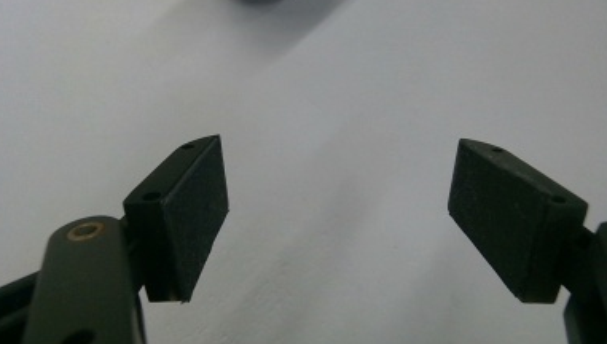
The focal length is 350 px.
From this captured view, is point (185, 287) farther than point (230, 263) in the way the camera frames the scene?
No

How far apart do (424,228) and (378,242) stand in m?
0.025

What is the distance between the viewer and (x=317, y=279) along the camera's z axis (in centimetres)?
16.6

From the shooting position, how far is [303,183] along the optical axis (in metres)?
0.185

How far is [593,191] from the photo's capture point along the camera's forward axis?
178mm

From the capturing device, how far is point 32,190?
18.8 cm

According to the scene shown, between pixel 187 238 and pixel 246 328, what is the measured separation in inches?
3.75

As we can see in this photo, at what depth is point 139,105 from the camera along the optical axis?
0.206 m

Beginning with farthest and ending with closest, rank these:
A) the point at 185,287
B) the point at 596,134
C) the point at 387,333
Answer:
the point at 596,134 > the point at 387,333 > the point at 185,287

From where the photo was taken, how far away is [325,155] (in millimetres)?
190

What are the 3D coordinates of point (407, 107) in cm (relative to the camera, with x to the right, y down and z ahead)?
(6.1, -3.8, 20.0)

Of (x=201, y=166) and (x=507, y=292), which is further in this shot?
(x=507, y=292)

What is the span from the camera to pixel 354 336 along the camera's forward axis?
15.6 centimetres

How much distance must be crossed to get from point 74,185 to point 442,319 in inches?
7.83

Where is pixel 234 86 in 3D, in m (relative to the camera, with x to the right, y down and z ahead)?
(-0.041, -0.051, 0.209)

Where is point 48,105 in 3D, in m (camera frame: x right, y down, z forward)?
(-0.151, -0.039, 0.208)

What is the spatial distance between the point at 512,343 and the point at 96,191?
21.8cm

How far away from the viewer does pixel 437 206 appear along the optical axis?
17.8 cm

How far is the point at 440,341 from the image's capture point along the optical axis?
0.154m

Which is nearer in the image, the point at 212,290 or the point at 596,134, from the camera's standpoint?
the point at 212,290

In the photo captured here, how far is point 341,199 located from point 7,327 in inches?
5.46

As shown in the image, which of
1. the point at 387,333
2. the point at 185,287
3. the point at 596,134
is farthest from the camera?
the point at 596,134

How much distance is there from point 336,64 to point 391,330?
0.494ft
